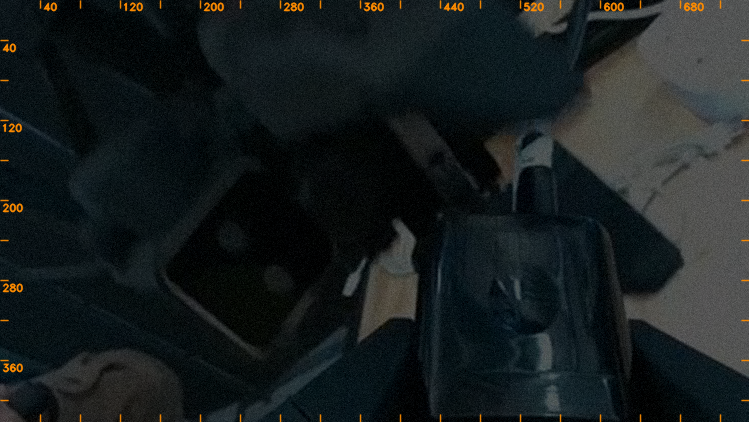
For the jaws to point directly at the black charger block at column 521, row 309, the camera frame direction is up.
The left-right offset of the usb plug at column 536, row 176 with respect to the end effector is 0.002 m to the right.
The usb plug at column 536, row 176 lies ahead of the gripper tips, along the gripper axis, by 0.018 m.
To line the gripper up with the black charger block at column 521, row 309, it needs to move 0.003 m to the left.
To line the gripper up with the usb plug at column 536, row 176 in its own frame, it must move 0.024 m up.
